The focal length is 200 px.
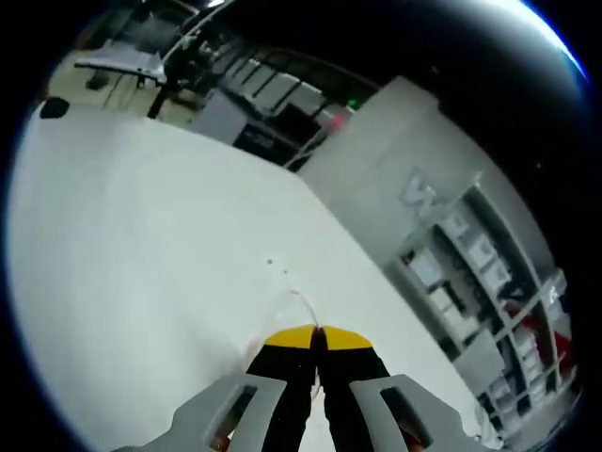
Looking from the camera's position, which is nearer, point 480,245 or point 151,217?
point 151,217

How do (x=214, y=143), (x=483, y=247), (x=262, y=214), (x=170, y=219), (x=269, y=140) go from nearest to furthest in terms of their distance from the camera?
(x=170, y=219), (x=262, y=214), (x=214, y=143), (x=483, y=247), (x=269, y=140)

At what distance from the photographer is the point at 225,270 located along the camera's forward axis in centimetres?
25.9

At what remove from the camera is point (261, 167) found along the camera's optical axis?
709 mm

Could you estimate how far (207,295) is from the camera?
0.209 meters

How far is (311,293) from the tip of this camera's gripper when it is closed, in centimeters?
25.3

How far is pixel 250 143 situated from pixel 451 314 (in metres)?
2.970

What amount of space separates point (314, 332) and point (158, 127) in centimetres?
58.9

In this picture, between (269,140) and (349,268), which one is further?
(269,140)

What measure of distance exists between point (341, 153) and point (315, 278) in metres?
2.431

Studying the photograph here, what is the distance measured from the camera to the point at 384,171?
2.414 meters

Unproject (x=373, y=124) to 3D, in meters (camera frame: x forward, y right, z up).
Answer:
(2.310, 0.812, 1.476)

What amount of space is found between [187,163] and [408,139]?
2.678 metres

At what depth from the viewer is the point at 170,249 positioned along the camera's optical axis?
209 millimetres

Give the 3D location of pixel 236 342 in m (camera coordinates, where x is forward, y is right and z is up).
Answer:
(0.192, -0.088, -0.123)

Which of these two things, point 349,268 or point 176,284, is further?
point 349,268

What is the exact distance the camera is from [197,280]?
21.2 centimetres

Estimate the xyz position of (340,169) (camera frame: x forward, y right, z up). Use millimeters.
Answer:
(2544, 354, 871)

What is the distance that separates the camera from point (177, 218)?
0.249 m

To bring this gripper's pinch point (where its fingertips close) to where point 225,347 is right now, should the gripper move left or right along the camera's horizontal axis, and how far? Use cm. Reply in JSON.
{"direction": "left", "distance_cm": 10.7}

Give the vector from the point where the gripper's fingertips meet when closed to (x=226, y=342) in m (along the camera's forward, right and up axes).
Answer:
(0.055, -0.108, -0.064)

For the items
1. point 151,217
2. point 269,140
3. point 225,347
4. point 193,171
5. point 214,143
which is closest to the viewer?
point 225,347

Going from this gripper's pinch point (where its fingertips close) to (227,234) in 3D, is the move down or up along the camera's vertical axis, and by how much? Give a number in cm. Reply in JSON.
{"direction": "up", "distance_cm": 5.6}

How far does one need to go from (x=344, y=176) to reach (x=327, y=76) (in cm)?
238.7

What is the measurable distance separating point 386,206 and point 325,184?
85.4cm

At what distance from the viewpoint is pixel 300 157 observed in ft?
8.622

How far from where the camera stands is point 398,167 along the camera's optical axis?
7.666ft
